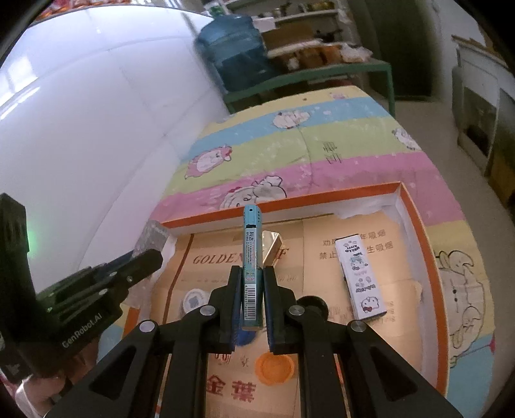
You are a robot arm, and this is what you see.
### Where in the image can you see a white cap?
(193, 302)

### Give a pixel on the slim teal box, and its distance along the optical axis in cm.
(252, 254), 11.7 cm

